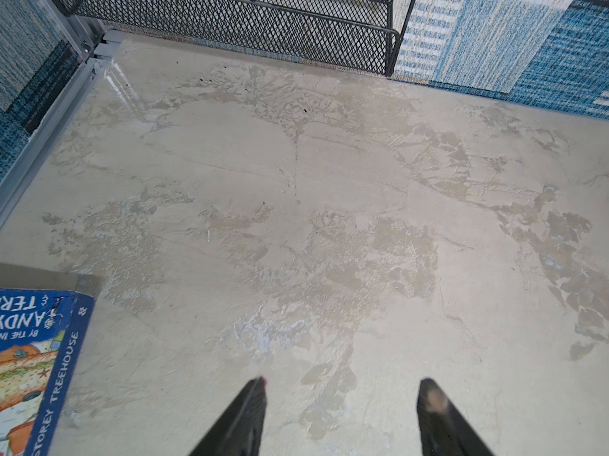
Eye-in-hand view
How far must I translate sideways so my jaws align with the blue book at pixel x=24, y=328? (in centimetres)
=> Maybe 23.7 cm left.
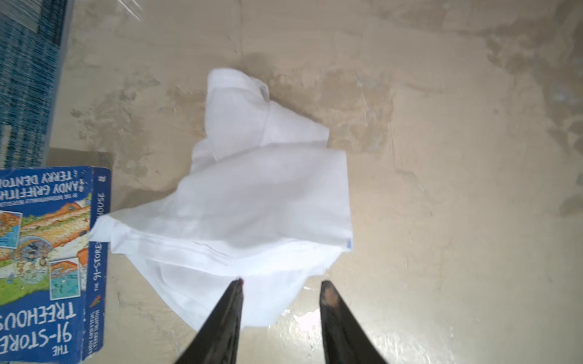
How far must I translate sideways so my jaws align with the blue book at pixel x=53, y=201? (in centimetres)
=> Maybe 25.4 cm left.
